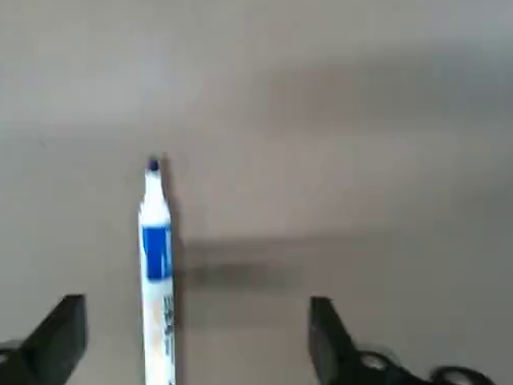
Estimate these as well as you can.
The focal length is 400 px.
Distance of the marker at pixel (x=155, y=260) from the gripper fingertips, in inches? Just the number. 1.5
